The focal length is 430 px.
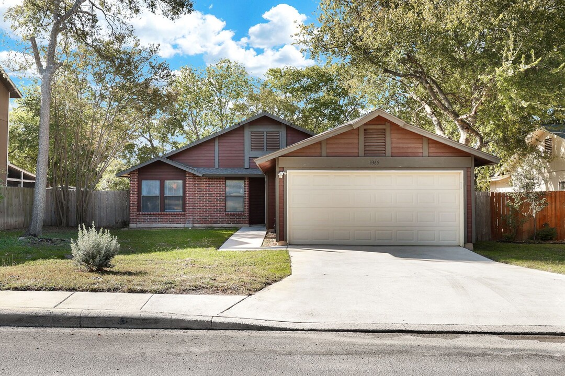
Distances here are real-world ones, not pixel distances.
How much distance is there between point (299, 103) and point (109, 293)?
30219 mm

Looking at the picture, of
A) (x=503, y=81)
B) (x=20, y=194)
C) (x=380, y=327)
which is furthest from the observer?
(x=20, y=194)

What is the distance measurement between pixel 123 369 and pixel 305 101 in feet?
106

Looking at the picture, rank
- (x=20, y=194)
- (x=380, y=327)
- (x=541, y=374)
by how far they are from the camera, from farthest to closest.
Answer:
(x=20, y=194) > (x=380, y=327) > (x=541, y=374)

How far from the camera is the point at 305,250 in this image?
38.3 ft

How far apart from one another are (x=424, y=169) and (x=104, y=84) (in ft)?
46.3

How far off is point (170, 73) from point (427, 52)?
1113cm

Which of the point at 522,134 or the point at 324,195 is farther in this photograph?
the point at 522,134

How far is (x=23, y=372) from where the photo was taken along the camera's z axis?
3934 mm

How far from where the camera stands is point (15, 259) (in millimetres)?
9344

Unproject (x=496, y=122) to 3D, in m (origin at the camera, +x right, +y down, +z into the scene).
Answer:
(9.16, -2.78, 18.41)

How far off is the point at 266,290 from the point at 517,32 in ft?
45.5

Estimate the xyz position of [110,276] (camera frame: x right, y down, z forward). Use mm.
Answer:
(-2999, 1543, 7492)

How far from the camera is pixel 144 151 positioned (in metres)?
38.8

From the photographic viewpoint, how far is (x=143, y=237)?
1495cm

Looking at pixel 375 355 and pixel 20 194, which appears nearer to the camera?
pixel 375 355

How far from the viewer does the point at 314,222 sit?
12.8 metres

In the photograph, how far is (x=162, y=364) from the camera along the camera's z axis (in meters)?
4.18

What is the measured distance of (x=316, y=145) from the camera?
12688mm

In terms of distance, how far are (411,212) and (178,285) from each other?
792 cm

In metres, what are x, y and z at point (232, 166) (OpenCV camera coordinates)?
(-2.45, -1.04, 21.16)

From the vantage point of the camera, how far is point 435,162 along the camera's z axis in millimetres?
12453

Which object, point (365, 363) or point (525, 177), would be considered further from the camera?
point (525, 177)
